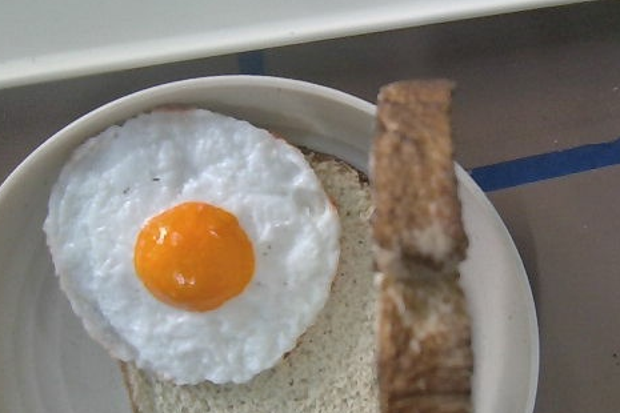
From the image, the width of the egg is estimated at 9.2 cm.
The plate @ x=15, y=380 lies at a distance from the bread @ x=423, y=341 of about 17.8 cm.
